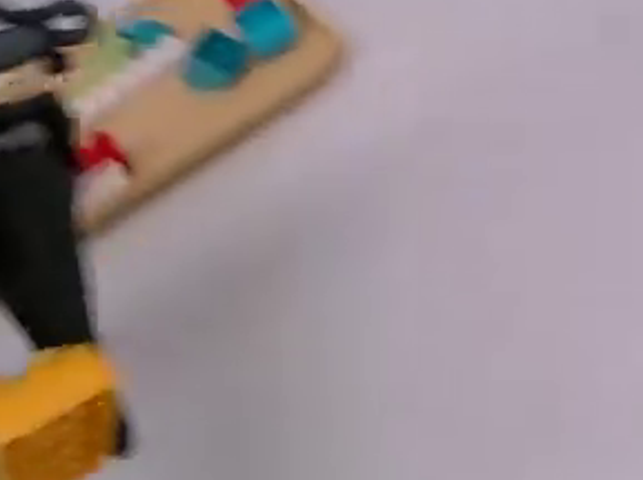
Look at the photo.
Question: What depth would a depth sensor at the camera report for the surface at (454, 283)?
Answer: 372 millimetres

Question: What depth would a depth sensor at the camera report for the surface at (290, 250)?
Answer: 435 millimetres

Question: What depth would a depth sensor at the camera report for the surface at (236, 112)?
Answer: 540 millimetres

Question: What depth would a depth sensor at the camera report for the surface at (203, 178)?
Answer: 515 millimetres

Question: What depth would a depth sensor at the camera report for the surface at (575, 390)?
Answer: 312 millimetres

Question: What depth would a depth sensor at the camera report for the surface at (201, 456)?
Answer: 370 millimetres

